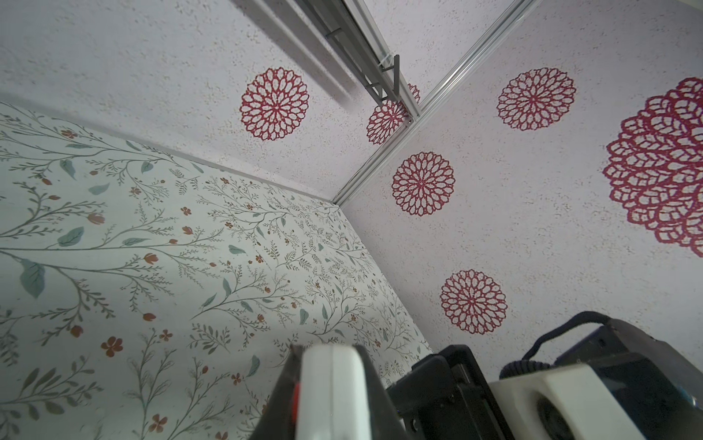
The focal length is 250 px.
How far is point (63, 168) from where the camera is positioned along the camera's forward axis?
310 mm

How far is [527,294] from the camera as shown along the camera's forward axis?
662 millimetres

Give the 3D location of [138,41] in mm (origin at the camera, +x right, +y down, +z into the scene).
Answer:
(-292, -253, 376)

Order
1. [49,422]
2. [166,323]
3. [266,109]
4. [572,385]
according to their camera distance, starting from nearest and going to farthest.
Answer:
[572,385]
[49,422]
[166,323]
[266,109]

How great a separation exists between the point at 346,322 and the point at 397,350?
0.17 metres

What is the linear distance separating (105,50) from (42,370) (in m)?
0.40

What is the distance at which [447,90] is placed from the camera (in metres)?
0.81

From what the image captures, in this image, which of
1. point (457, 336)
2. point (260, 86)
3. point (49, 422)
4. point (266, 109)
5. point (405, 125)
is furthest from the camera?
point (405, 125)

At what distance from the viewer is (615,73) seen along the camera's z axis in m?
0.62

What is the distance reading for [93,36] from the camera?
0.35 meters

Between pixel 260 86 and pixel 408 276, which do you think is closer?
pixel 260 86

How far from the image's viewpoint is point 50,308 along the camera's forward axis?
0.725ft

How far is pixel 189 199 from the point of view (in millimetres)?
427

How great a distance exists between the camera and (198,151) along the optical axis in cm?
54.6

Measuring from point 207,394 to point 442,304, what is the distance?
2.308ft

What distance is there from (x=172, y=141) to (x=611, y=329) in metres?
0.65

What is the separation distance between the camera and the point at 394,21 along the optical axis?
22.46 inches

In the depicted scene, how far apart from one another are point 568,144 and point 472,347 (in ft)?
1.90

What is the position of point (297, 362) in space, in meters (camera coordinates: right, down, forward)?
(-0.011, 0.044, 0.080)

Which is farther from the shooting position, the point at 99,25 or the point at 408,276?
the point at 408,276

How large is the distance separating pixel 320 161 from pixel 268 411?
764 millimetres

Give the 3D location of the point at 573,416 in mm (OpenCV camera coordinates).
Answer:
(90, 68, 91)
